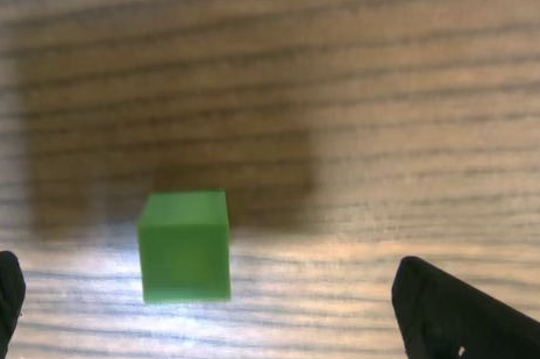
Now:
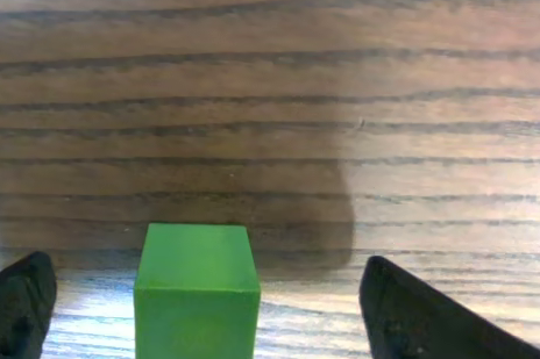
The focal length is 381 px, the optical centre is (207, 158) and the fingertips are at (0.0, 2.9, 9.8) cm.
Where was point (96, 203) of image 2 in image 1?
[109, 183]
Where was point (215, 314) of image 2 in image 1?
[194, 241]
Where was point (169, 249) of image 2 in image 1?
[161, 204]
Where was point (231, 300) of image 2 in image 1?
[207, 229]
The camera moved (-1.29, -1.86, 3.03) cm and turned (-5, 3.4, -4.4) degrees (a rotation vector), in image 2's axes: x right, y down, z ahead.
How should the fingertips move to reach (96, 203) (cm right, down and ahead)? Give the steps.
In image 1: (109, 183)
Lens distortion: small
With the camera's turn undone = (109, 183) rotated by (5, -3.4, 4.4) degrees = (84, 141)
Disparity in y = 141 - 203 = -62 px
Pixels from centre = 141 - 158 = -17 px
Depth = (focal length * move down - pixels from centre * move ahead) / disparity = (381 * (-1.86) - (-17) * 3.03) / (-62) = (-708.66 - (-51.51)) / (-62) = -657.15 / (-62) = 10.6 cm
Right of the camera = (x - centre x) * depth / focal length = (96 - 207) * 10.6 / 381 = -3.1 cm
Down from the camera = (y - centre y) * depth / focal length = (203 - 158) * 10.6 / 381 = 1.3 cm
From the fingertips = (right, down, depth) - fingertips = (-3.1, 1.3, 10.6) - (0.0, 2.9, 9.8) = (-3.1, -1.6, 0.8) cm
Between the fingers? maybe
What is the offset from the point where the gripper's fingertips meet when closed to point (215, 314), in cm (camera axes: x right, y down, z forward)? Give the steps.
In image 1: (194, 241)
Lens distortion: small
With the camera's turn undone = (194, 241) rotated by (5, -3.4, 4.4) degrees = (167, 205)
Disparity in y = 205 - 314 = -109 px
Pixels from centre = 205 - 158 = 47 px
Depth = (focal length * move down - pixels from centre * move ahead) / disparity = (381 * (-1.86) - 47 * 3.03) / (-109) = (-708.66 - 142.41) / (-109) = -851.07 / (-109) = 7.8 cm
Right of the camera = (x - centre x) * depth / focal length = (215 - 207) * 7.8 / 381 = 0.2 cm
Down from the camera = (y - centre y) * depth / focal length = (314 - 158) * 7.8 / 381 = 3.2 cm
From the fingertips = (right, down, depth) - fingertips = (0.2, 3.2, 7.8) - (0.0, 2.9, 9.8) = (0.2, 0.3, -2.0) cm
Between the fingers? yes
